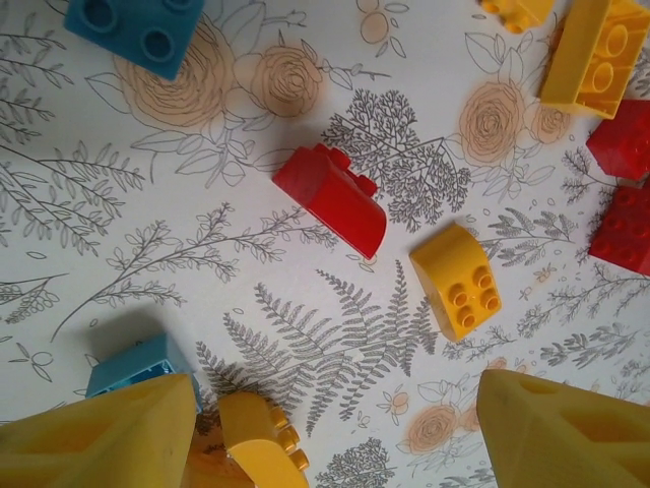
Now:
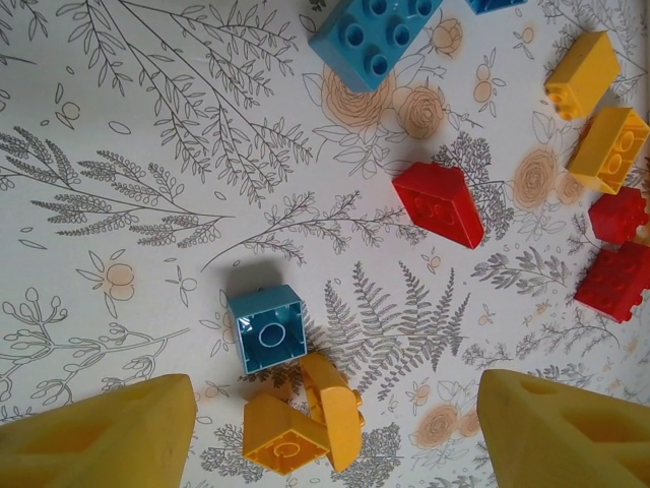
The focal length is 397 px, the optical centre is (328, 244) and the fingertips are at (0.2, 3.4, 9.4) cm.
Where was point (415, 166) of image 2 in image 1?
[298, 153]
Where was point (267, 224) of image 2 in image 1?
[115, 271]
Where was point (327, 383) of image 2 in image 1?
[238, 438]
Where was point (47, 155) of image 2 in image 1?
out of view
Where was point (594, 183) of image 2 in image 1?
[579, 109]
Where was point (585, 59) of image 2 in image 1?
out of view
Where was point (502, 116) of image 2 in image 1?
[415, 53]
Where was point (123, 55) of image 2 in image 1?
out of view
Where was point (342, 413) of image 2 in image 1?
[266, 465]
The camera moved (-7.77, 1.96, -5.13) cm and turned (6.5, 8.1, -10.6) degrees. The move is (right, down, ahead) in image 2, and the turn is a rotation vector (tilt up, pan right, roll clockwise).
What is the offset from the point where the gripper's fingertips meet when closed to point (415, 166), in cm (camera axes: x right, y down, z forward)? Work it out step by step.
Same point in image 1: (298, 153)
Lens distortion: small
Without the rotation = (298, 153) rotated by (-6.5, -8.1, 10.6) degrees = (255, 189)
Parallax in x = 255 - 415 = -160 px
Pixels from centre = 255 - 328 = -73 px
Depth = (focal length * move right - pixels from centre * move ahead) / parallax = (397 * (-7.77) - (-73) * (-5.13)) / (-160) = (-3084.69 - 374.49) / (-160) = -3459.18 / (-160) = 21.6 cm
Right of the camera = (x - centre x) * depth / focal length = (415 - 328) * 21.6 / 397 = 4.7 cm
Down from the camera = (y - centre y) * depth / focal length = (166 - 244) * 21.6 / 397 = -4.2 cm
From the fingertips = (right, down, depth) - fingertips = (4.7, -4.2, 21.6) - (0.2, 3.4, 9.4) = (4.5, -7.6, 12.2) cm
Between the fingers? no
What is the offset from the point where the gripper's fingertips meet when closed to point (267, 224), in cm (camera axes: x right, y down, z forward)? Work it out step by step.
Same point in image 1: (115, 271)
Lens distortion: small
Without the rotation = (115, 271) rotated by (-6.5, -8.1, 10.6) degrees = (28, 272)
Parallax in x = 28 - 267 = -239 px
Pixels from centre = 28 - 328 = -300 px
Depth = (focal length * move right - pixels from centre * move ahead) / parallax = (397 * (-7.77) - (-300) * (-5.13)) / (-239) = (-3084.69 - 1539) / (-239) = -4623.69 / (-239) = 19.3 cm
Right of the camera = (x - centre x) * depth / focal length = (267 - 328) * 19.3 / 397 = -3.0 cm
Down from the camera = (y - centre y) * depth / focal length = (224 - 244) * 19.3 / 397 = -1.0 cm
From the fingertips = (right, down, depth) - fingertips = (-3.0, -1.0, 19.3) - (0.2, 3.4, 9.4) = (-3.2, -4.4, 9.9) cm
Between the fingers? no
